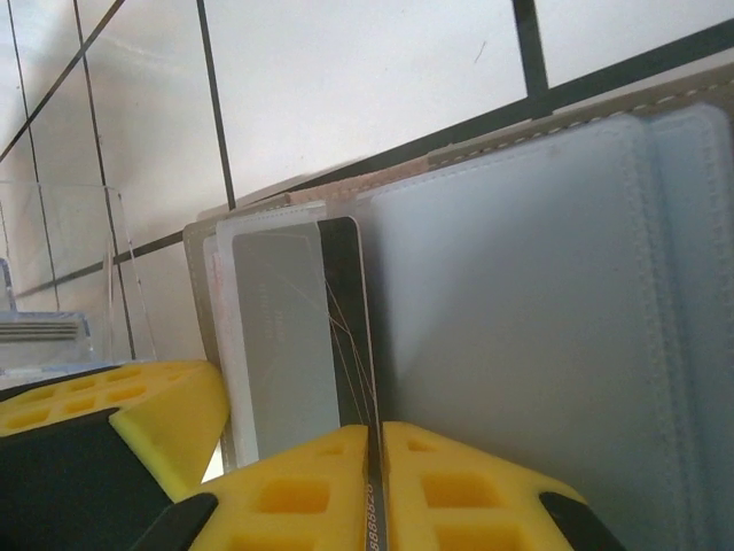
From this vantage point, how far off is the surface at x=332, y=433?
8.5 centimetres
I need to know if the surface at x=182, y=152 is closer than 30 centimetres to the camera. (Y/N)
Y
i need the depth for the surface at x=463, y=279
8.3 centimetres
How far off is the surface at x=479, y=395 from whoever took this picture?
8.4 centimetres
